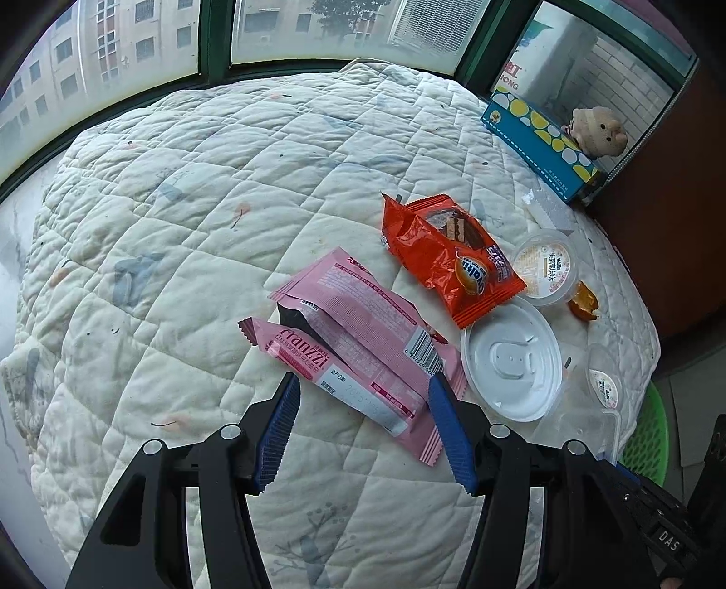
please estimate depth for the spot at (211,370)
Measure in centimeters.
About 14.1 centimeters from the camera.
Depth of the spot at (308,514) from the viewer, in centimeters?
Around 11.9 centimeters.
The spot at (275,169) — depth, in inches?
Somewhere near 8.8 inches.
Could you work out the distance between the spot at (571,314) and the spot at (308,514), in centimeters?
It's about 28.8 centimeters.
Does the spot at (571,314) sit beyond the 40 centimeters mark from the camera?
no
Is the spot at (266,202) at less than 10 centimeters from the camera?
no
